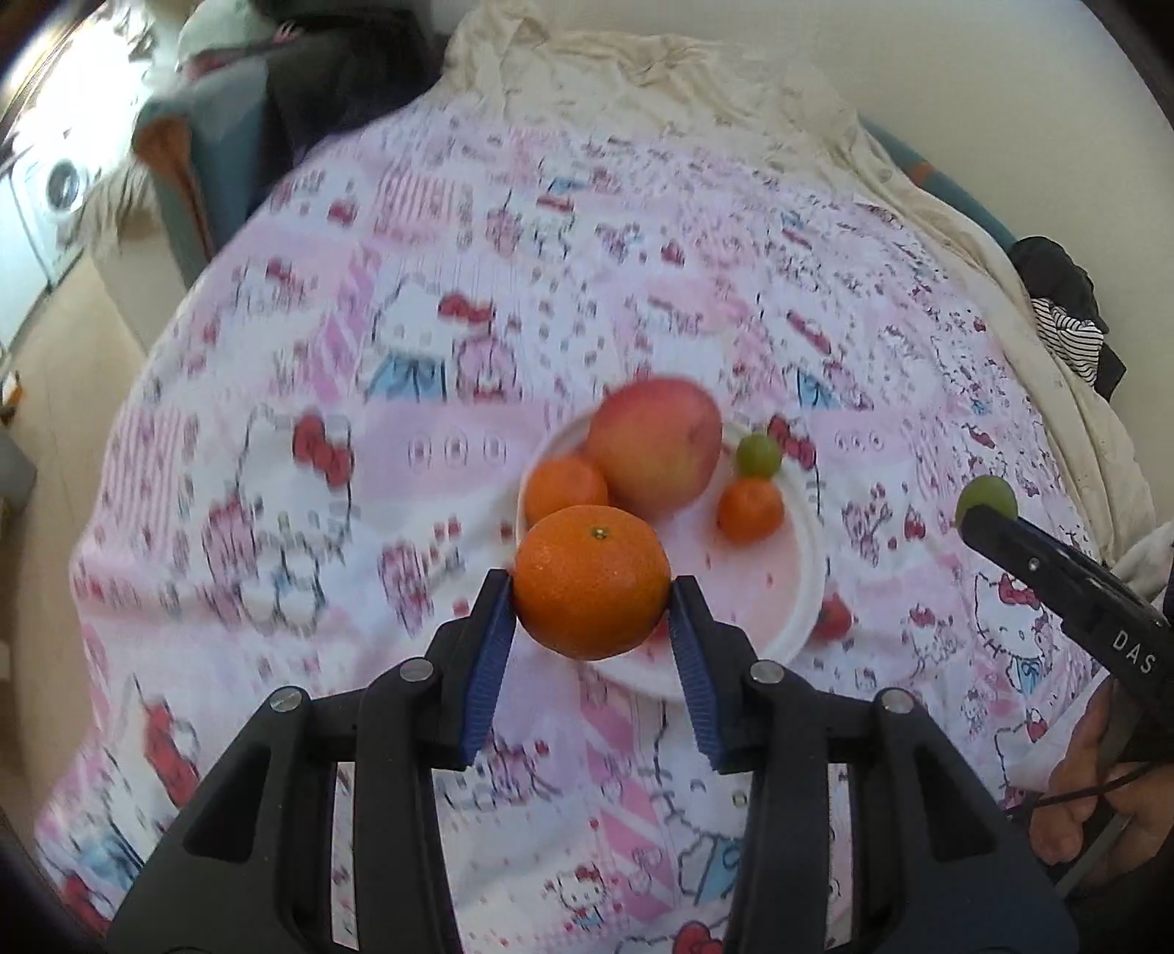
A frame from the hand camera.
<question>Suppose you set the orange near column 593, row 574 and the apple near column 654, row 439 one over the other. Which one could fully conceal the other beneath it, the apple or the orange near column 593, row 574?
(A) the apple
(B) the orange</question>
<answer>A</answer>
<question>Stretching a string straight from the camera to each, which of the orange near column 593, row 574 or the apple needs more string?
(A) the orange
(B) the apple</question>
<answer>B</answer>
<question>If a sorter got both items wrong, which would it have put in the 'small' bin: the orange near column 593, row 574 or the apple?
(A) the orange
(B) the apple</question>
<answer>B</answer>
<question>Someone directly behind the camera, looking where it looks, wants to face the plate near column 764, row 588. Should they turn right or left?
(A) left
(B) right</question>
<answer>B</answer>
